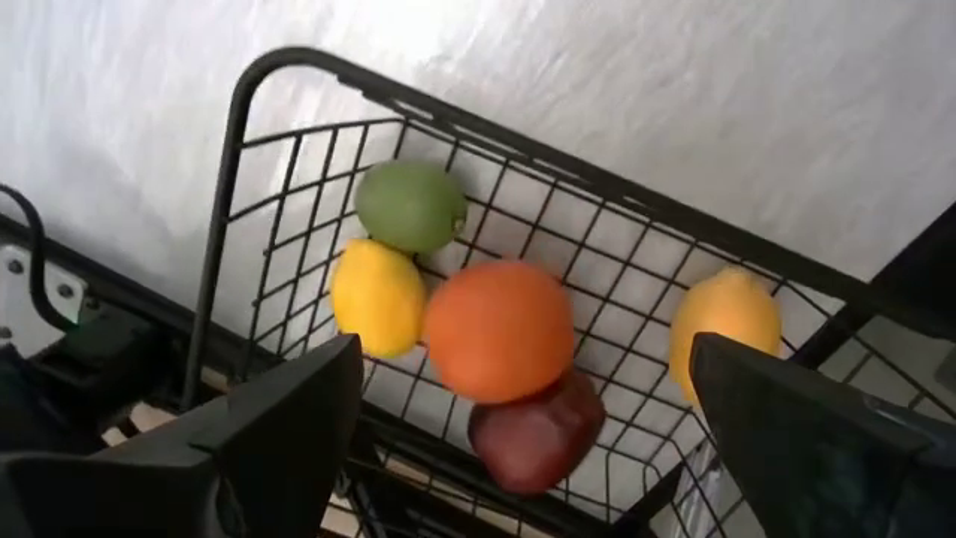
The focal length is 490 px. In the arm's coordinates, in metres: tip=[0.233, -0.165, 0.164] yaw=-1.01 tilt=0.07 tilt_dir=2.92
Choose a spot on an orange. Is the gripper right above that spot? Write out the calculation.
Orange: at (498, 329)
Going straight down, the gripper lands at: (517, 189)
Gap right in the image ≈ -0.008 m
Gap up in the image ≈ -0.045 m
Image right, in the arm's axes = (cos(yaw), sin(yaw)) = (cos(-1.01), sin(-1.01)) = (0.532, -0.847)
Image up, in the arm's axes = (-sin(yaw), cos(yaw)) = (0.847, 0.532)
Move = gap right · image right + gap up · image up = -0.008 · (0.532, -0.847) + (-0.045) · (0.847, 0.532) = (-0.042, -0.017) m
Goal = tip + move = (0.233, -0.165) + (-0.042, -0.017) = (0.191, -0.182) m
Length of the move = √((-0.042)² + (-0.017)²) = 0.045 m
Lined up (within 0.02 m)? 0.045 ≥ 0.02, so no
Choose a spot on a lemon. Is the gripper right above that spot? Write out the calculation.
Lemon: at (375, 296)
Going straight down, the gripper lands at: (517, 189)
Gap right in the image ≈ -0.068 m
Gap up in the image ≈ -0.040 m
Image right, in the arm's axes = (cos(yaw), sin(yaw)) = (cos(-1.01), sin(-1.01)) = (0.532, -0.847)
Image up, in the arm's axes = (-sin(yaw), cos(yaw)) = (0.847, 0.532)
Move = gap right · image right + gap up · image up = -0.068 · (0.532, -0.847) + (-0.040) · (0.847, 0.532) = (-0.070, 0.036) m
Goal = tip + move = (0.233, -0.165) + (-0.070, 0.036) = (0.163, -0.129) m
Length of the move = √((-0.070)² + 0.036²) = 0.079 m
Lined up (within 0.02 m)? 0.079 ≥ 0.02, so no
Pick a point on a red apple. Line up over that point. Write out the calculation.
Red apple: at (534, 431)
Going straight down, the gripper lands at: (517, 189)
Gap right in the image ≈ 0.011 m
Gap up in the image ≈ -0.113 m
Image right, in the arm's axes = (cos(yaw), sin(yaw)) = (cos(-1.01), sin(-1.01)) = (0.532, -0.847)
Image up, in the arm's axes = (-sin(yaw), cos(yaw)) = (0.847, 0.532)
Move = gap right · image right + gap up · image up = 0.011 · (0.532, -0.847) + (-0.113) · (0.847, 0.532) = (-0.090, -0.069) m
Goal = tip + move = (0.233, -0.165) + (-0.090, -0.069) = (0.143, -0.234) m
Length of the move = √((-0.090)² + (-0.069)²) = 0.113 m
Already lined up (within 0.02 m)? 0.113 ≥ 0.02, so no
